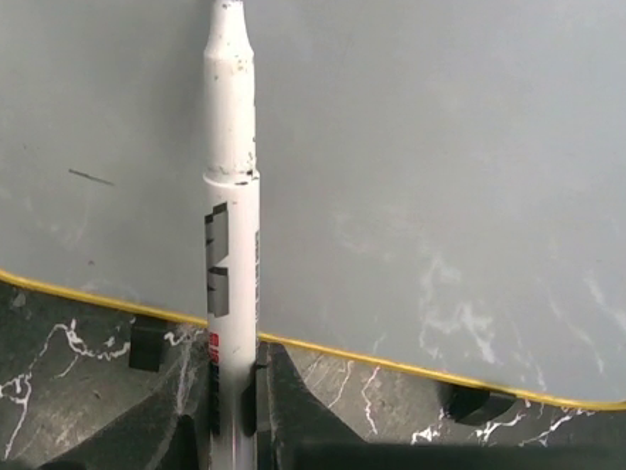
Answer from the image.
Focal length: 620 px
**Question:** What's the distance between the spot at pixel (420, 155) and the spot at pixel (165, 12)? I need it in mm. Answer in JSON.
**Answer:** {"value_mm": 57}

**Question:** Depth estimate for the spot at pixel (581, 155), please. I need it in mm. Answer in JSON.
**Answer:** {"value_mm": 122}

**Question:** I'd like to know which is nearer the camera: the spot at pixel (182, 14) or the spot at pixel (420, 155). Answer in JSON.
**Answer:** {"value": "spot at pixel (182, 14)"}

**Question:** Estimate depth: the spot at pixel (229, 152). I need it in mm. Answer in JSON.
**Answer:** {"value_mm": 104}

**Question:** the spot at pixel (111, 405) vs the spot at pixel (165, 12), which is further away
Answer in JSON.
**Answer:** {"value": "spot at pixel (111, 405)"}

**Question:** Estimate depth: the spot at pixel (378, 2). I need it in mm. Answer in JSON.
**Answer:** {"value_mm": 96}

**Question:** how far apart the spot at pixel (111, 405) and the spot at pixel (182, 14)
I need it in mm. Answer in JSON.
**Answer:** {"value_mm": 201}

